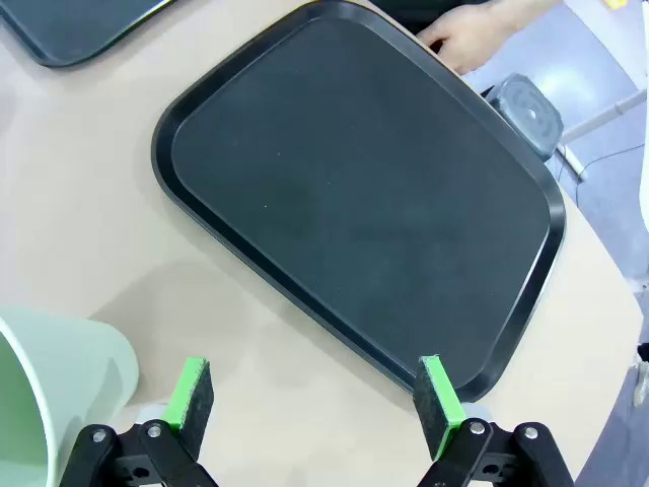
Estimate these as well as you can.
**Question:** how far away is the spot at column 248, row 52 from the camera in this shot
(in m) Return JSON.
**Answer:** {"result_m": 0.272}

**Question:** how far away is the tumbler at column 51, row 407 from the camera in this shot
(in m) Return JSON.
**Answer:** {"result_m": 0.084}

**Question:** how far away is the spot at column 217, row 200 from the camera in this shot
(in m) Return JSON.
**Answer:** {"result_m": 0.255}

**Question:** how far away is the spot at column 332, row 450 from the camera in this shot
(in m) Return JSON.
**Answer:** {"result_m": 0.249}

**Question:** how far away is the spot at column 393, row 176 from the camera in this shot
(in m) Return JSON.
**Answer:** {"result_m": 0.292}

**Question:** how far away is the spot at column 508, row 55 from the camera in this shot
(in m) Return JSON.
**Answer:** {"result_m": 1.568}

**Question:** Depth to the spot at column 215, row 235, please. (in m) Return JSON.
**Answer:** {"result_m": 0.240}

